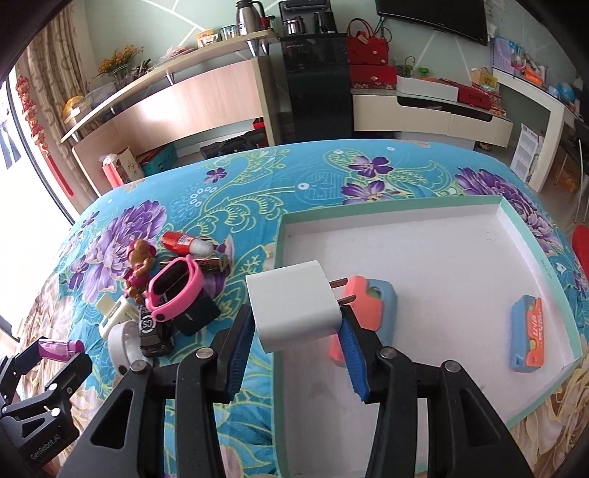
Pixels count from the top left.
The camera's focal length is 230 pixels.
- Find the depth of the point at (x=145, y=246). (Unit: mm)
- About 227 millimetres
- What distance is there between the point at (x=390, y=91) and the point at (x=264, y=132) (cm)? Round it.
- About 83 centimetres
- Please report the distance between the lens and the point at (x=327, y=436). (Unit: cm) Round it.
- About 12 centimetres
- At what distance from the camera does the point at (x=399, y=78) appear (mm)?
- About 936 millimetres
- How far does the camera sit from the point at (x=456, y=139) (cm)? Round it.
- About 109 centimetres
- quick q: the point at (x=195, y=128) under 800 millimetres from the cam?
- No
